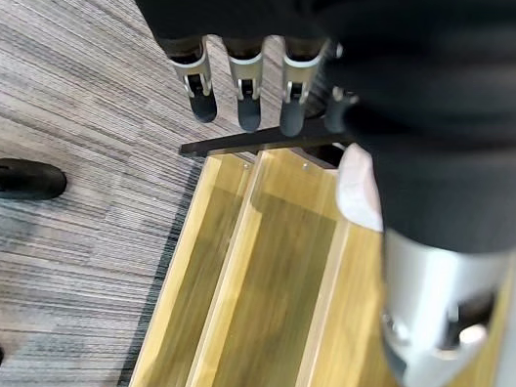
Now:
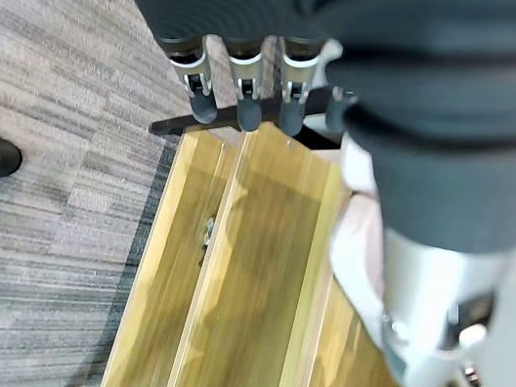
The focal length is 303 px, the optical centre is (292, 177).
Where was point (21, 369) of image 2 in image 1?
[60, 371]
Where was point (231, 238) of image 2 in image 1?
[244, 258]
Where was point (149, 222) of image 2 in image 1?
[176, 238]
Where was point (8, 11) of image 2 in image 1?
[58, 52]
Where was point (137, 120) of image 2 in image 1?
[168, 143]
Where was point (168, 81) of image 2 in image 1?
hidden
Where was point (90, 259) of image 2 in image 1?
[123, 271]
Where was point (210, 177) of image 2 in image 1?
[233, 196]
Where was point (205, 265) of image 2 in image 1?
[220, 283]
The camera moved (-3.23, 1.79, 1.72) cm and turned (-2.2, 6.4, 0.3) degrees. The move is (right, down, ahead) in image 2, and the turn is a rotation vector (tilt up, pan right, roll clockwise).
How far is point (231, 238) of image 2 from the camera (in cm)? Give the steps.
Match in image 1: (244, 258)
Lens distortion: small
Corrected for the turn = (244, 258) rotated by (2.2, -6.4, -0.3) degrees = (210, 248)
Disparity in x = 210 - 231 = -21 px
Pixels from centre = 210 - 292 = -82 px
Depth = (focal length · move right - pixels from centre · move ahead) / disparity = (303 · (-3.23) - (-82) · 1.72) / (-21) = (-978.69 - (-141.04)) / (-21) = -837.65 / (-21) = 39.9 cm
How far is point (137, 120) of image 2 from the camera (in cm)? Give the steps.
Match in image 1: (168, 143)
Lens distortion: small
Corrected for the turn = (168, 143) rotated by (2.2, -6.4, -0.3) degrees = (125, 130)
Disparity in x = 125 - 137 = -12 px
Pixels from centre = 125 - 292 = -167 px
Depth = (focal length · move right - pixels from centre · move ahead) / disparity = (303 · (-3.23) - (-167) · 1.72) / (-12) = (-978.69 - (-287.24)) / (-12) = -691.45 / (-12) = 57.6 cm
